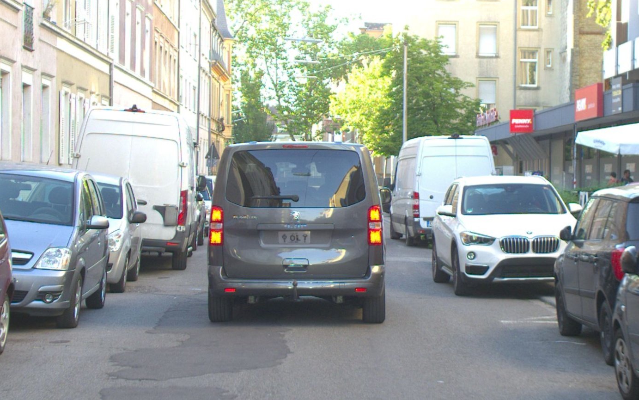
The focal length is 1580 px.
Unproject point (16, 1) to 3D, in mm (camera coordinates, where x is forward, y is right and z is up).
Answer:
(31674, -6069, 3938)

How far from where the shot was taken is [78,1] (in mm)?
40114

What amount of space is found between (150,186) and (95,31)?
18.9m

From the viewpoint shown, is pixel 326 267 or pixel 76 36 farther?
pixel 76 36

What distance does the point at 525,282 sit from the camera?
67.9 ft

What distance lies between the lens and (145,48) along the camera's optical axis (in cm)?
5446

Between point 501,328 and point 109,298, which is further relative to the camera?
point 109,298

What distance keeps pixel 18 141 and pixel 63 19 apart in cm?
572

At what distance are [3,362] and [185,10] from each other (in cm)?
5805

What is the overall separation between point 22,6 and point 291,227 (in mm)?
18271

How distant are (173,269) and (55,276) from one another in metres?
11.5

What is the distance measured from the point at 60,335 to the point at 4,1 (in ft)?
53.9

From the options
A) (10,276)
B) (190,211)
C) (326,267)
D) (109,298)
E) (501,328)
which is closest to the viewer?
(10,276)

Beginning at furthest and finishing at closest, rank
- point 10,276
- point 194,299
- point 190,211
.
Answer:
point 190,211, point 194,299, point 10,276

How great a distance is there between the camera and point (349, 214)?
15605mm

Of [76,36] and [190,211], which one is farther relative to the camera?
[76,36]

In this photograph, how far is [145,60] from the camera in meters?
54.9

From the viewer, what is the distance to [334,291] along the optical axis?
1551 cm

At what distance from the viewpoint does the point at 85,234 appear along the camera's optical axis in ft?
52.7

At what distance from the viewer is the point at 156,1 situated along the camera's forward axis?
192 ft

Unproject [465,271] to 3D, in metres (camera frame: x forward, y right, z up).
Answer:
(21.77, 2.01, -0.97)

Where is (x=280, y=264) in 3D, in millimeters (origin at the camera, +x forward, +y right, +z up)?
(15611, -381, -632)

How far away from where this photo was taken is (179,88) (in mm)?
68108
